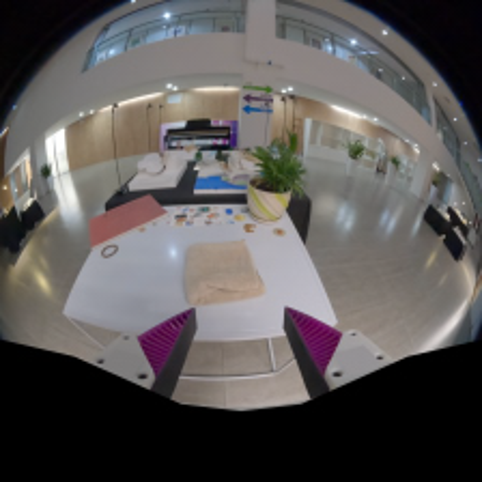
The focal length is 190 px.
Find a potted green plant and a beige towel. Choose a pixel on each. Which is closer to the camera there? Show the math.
Potted green plant: pixel (282, 171), depth ≈ 61.8 cm
Beige towel: pixel (214, 272), depth ≈ 51.5 cm
Depths: 51.5 < 61.8
Closer to the camera: beige towel
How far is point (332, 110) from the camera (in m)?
4.426
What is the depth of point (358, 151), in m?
3.890
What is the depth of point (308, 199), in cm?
102.4
